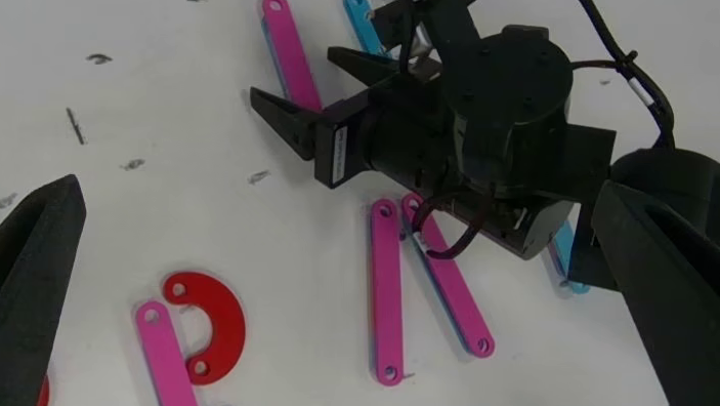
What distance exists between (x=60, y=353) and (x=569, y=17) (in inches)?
20.56

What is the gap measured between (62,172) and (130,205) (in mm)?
46

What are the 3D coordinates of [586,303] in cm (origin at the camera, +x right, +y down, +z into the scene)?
(18.1, 8.2, 55.3)

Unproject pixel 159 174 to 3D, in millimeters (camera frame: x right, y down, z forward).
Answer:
(-132, -18, 423)

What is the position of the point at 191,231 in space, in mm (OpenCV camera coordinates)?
(-111, 18, 422)

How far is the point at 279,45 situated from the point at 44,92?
165 mm

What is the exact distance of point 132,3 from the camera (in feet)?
1.47

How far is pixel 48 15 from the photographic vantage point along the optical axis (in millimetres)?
418

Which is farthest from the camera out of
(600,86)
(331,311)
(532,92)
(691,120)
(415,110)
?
(691,120)

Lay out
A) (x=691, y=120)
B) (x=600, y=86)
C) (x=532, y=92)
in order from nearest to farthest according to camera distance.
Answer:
(x=532, y=92)
(x=600, y=86)
(x=691, y=120)

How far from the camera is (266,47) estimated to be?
48.5cm

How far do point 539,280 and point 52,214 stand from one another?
0.48 m

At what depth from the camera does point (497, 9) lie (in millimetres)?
598

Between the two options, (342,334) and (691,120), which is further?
(691,120)

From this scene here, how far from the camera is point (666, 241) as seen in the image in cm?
10.8

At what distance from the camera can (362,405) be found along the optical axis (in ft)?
1.45

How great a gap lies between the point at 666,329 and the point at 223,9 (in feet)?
1.42

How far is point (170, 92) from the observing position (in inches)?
17.38

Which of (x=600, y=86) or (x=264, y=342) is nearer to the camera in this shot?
(x=264, y=342)

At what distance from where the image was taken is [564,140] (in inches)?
13.79

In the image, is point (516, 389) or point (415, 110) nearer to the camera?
point (415, 110)

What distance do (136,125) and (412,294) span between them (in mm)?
226

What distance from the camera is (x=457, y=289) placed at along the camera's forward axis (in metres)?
0.49
